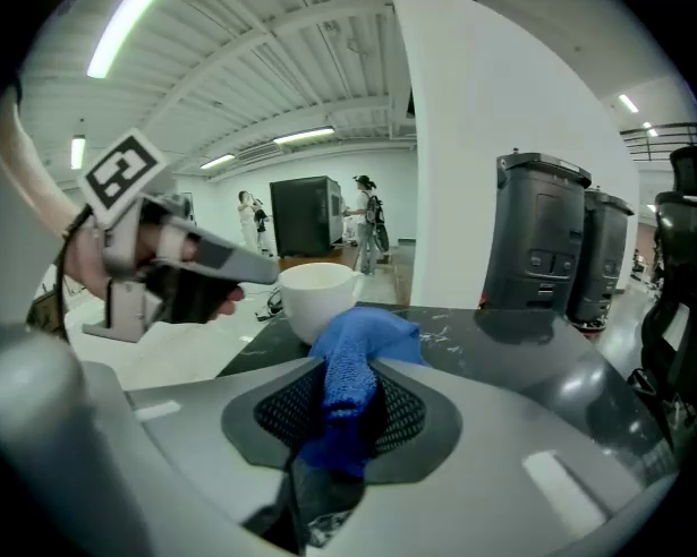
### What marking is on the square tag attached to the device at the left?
It has a blocky black-and-white pattern, like a fiducial marker.

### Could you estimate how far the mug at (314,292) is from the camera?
approximately 0.15 m

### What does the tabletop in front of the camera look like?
It is a dark, shiny surface with pale, marble-like veins.

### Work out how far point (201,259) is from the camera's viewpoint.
approximately 0.11 m

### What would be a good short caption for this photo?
Gripper holding a blue cloth by a white mug

